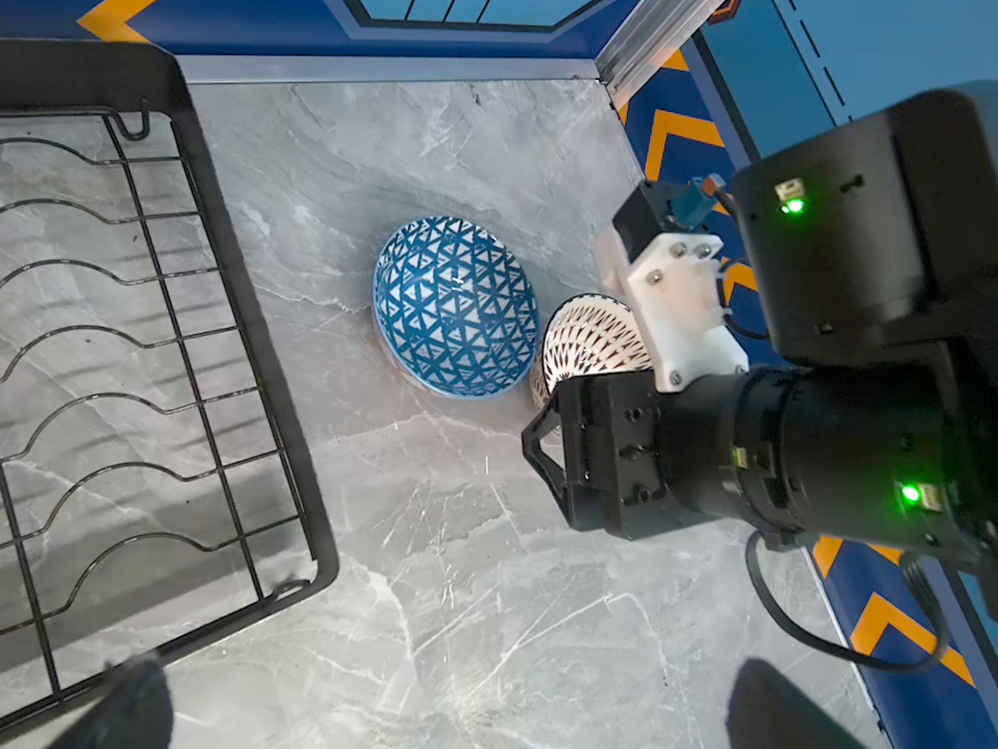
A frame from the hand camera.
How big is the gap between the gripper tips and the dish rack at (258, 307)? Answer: 0.238 m
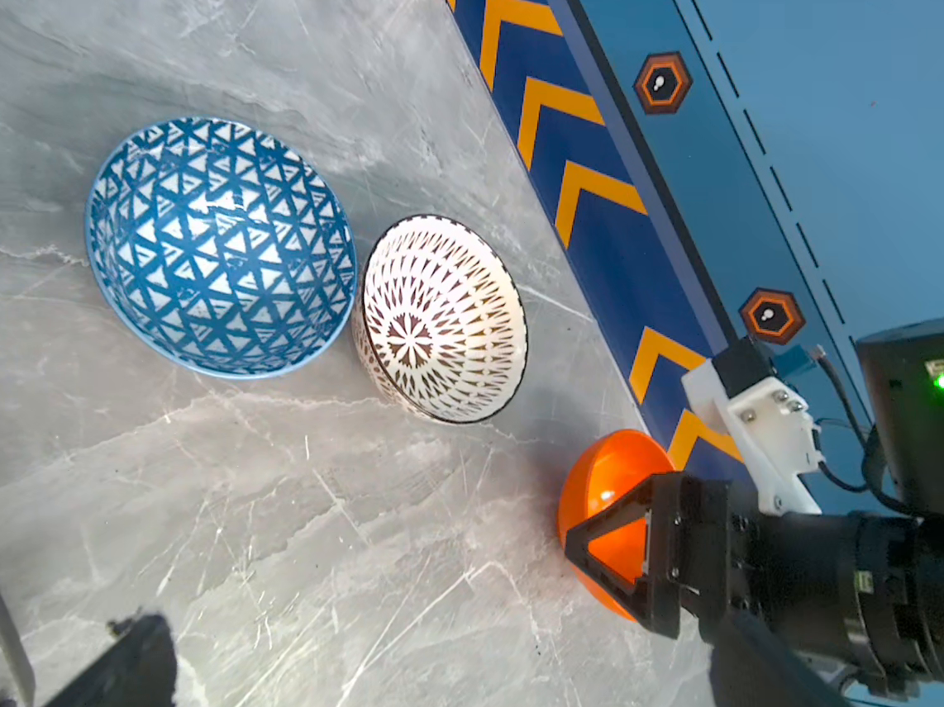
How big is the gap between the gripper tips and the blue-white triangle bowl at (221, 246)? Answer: 0.248 m
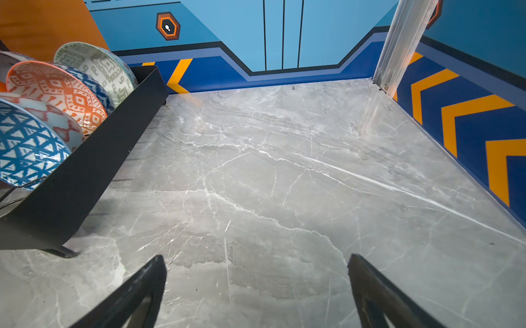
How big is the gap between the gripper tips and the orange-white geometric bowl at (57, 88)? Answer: 0.351 m
